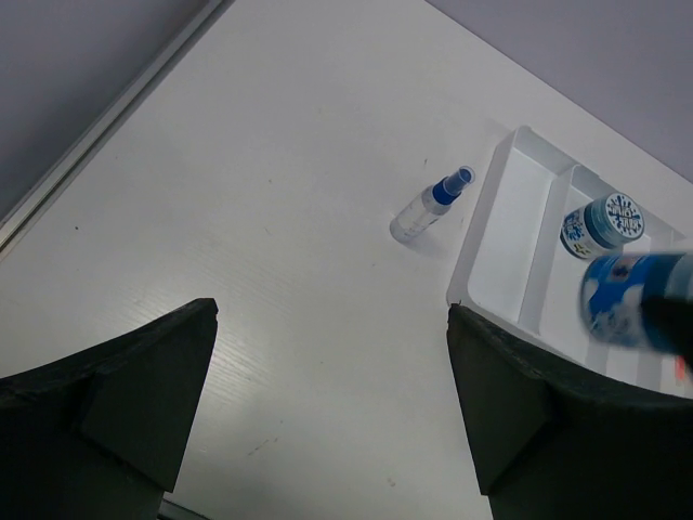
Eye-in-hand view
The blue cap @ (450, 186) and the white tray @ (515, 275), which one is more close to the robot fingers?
The blue cap

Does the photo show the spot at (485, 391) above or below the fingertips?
Below

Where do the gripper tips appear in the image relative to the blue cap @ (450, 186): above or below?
Below

